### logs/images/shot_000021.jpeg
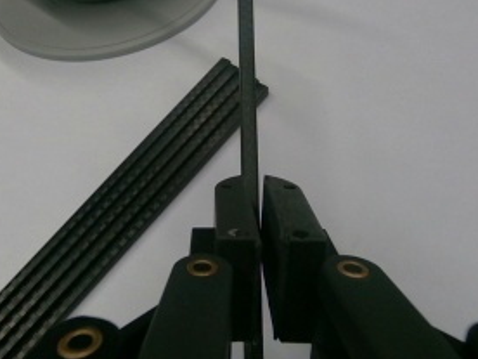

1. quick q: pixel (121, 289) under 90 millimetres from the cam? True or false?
False.
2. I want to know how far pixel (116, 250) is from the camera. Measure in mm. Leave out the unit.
150
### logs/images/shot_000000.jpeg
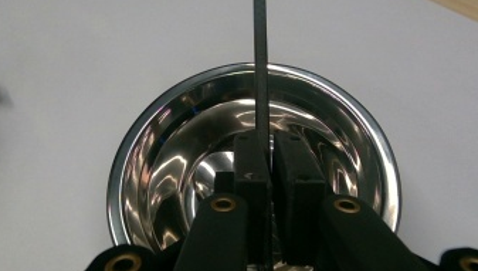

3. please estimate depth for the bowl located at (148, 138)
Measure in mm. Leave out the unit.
169
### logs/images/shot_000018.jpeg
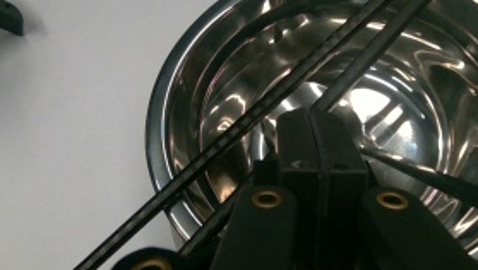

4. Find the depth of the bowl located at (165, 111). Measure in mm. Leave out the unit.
140
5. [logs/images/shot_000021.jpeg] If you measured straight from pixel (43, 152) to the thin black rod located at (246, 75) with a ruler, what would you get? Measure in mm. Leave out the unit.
113
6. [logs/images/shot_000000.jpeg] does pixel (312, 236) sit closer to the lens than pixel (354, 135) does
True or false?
True.
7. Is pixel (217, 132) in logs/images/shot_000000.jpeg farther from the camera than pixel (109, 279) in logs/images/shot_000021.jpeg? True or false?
True.
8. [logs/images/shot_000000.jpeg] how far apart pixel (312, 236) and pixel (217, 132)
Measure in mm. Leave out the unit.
125
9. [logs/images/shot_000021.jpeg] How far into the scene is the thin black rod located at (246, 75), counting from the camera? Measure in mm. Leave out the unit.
125
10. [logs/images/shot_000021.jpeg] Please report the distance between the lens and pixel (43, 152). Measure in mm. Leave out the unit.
179
